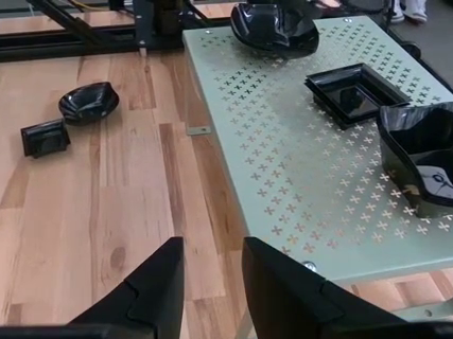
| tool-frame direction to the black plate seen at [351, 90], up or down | up |
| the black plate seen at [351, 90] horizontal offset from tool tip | right: 0.135 meters |
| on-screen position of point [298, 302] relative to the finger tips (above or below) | below |
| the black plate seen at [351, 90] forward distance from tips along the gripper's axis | 0.214 meters |
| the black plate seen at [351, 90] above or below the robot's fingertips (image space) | above |
